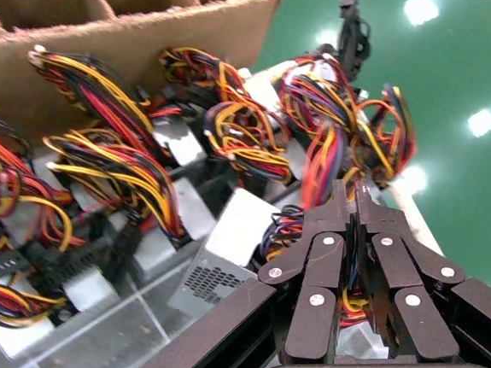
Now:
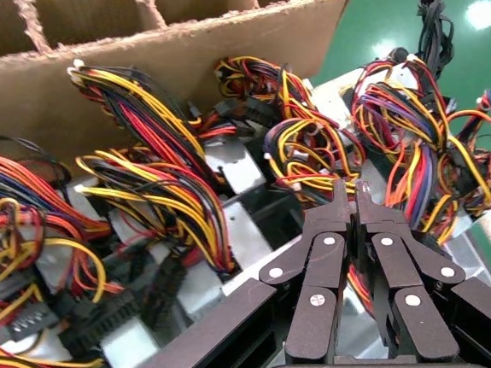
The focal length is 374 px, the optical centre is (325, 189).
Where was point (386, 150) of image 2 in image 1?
[308, 131]
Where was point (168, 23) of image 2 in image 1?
[117, 14]
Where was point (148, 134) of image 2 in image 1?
[106, 113]
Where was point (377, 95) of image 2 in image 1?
[301, 85]
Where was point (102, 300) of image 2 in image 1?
[68, 250]
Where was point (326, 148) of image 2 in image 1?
[257, 128]
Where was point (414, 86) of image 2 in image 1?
[333, 79]
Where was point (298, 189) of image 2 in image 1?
[232, 158]
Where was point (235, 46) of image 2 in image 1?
[178, 38]
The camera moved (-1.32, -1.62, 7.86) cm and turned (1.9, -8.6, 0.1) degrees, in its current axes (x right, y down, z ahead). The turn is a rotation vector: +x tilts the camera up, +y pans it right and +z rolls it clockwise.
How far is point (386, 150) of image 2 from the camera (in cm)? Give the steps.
Match in image 1: (308, 131)
Lens distortion: small
With the camera's turn undone = (308, 131) rotated by (-1.9, 8.6, -0.1) degrees = (364, 143)
Parallax in x = 364 - 386 = -22 px
Pixels from centre = 364 - 325 = 39 px
Depth = (focal length * move right - pixels from centre * move ahead) / parallax = (374 * (-1.32) - 39 * 7.86) / (-22) = (-493.68 - 306.54) / (-22) = -800.22 / (-22) = 36.4 cm
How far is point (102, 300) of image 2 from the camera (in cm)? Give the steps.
Match in image 1: (68, 250)
Lens distortion: small
With the camera's turn undone = (68, 250) rotated by (-1.9, 8.6, -0.1) degrees = (142, 257)
Parallax in y = 257 - 300 = -43 px
Pixels from centre = 257 - 189 = 68 px
Depth = (focal length * move down - pixels from centre * move ahead) / parallax = (374 * (-1.62) - 68 * 7.86) / (-43) = (-605.88 - 534.48) / (-43) = -1140.36 / (-43) = 26.5 cm
